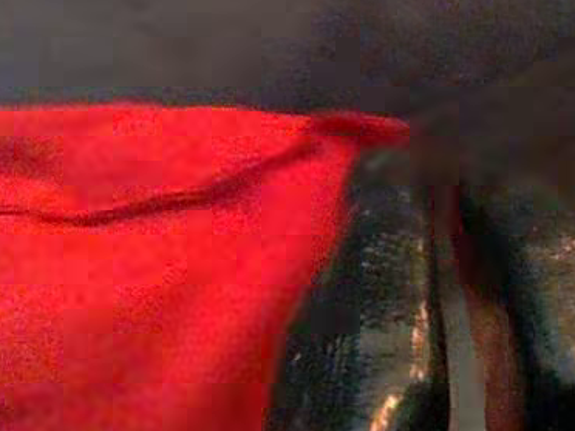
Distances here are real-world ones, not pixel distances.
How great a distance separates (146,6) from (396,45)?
0.336 feet

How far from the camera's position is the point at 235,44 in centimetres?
24.6

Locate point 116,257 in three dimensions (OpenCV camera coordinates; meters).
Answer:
(-0.027, 0.006, 0.104)

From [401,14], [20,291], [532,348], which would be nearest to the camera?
[532,348]

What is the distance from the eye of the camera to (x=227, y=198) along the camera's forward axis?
0.11 meters

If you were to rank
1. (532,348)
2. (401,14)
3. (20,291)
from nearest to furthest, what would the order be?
(532,348) < (20,291) < (401,14)

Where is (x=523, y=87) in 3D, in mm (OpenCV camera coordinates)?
(104, -56, 262)

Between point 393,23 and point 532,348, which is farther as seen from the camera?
point 393,23

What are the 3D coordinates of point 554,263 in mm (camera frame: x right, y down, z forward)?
(28, 5, 63)

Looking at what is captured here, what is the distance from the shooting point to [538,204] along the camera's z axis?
0.07 m

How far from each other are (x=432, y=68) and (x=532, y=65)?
4.7cm

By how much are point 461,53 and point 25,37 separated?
0.18 m

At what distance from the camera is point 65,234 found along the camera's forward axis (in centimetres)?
11.0

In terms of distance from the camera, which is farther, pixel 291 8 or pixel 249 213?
pixel 291 8

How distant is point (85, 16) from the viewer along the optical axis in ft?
0.84

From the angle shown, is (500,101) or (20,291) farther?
(500,101)

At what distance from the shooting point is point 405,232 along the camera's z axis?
0.222ft

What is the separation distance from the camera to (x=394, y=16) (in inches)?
9.65

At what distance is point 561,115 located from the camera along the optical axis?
276mm

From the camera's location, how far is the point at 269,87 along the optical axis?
0.25 metres

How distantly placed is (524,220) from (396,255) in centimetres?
1.6

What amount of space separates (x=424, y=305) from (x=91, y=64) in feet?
0.72
